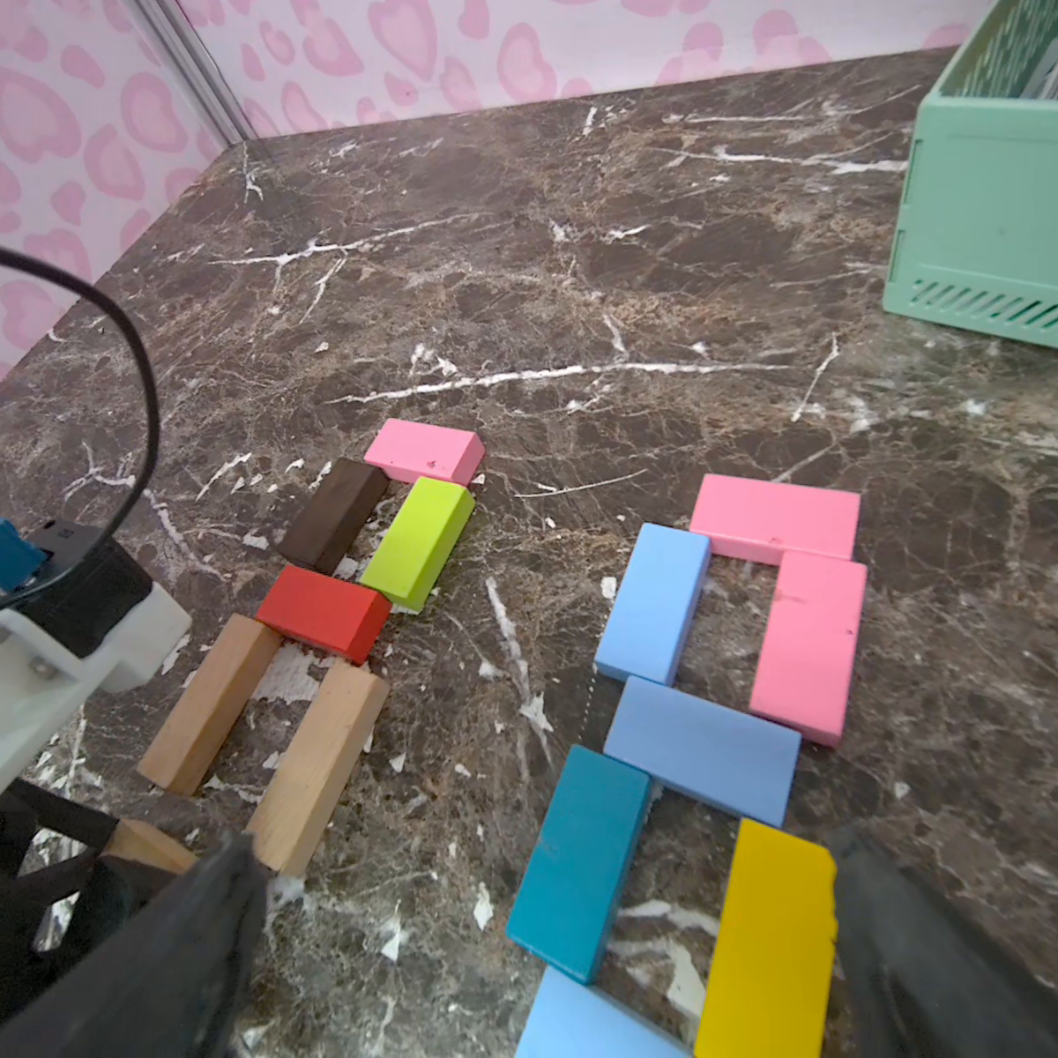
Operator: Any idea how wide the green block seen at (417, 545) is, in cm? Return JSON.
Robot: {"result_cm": 3.3}
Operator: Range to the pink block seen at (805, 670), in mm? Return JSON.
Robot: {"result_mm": 203}
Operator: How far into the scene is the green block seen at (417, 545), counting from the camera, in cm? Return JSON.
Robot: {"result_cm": 28.4}
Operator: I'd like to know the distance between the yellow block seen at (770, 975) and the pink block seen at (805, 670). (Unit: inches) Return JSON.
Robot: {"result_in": 3.3}
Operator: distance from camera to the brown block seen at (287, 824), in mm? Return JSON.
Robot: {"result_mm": 231}
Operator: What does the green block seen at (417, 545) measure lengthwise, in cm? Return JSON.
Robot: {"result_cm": 6.1}
